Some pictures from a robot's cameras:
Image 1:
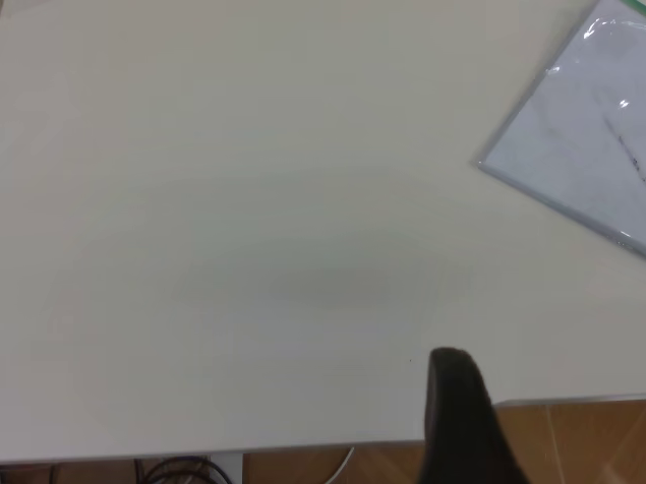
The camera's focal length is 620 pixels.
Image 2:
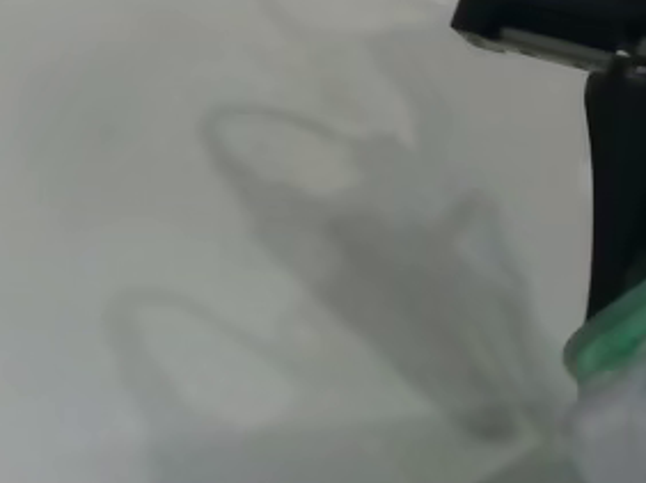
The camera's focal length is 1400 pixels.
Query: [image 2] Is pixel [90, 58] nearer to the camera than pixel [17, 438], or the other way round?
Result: pixel [17, 438]
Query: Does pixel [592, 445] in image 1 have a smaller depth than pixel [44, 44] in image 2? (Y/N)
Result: N
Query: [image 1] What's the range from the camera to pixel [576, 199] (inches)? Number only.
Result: 20.9
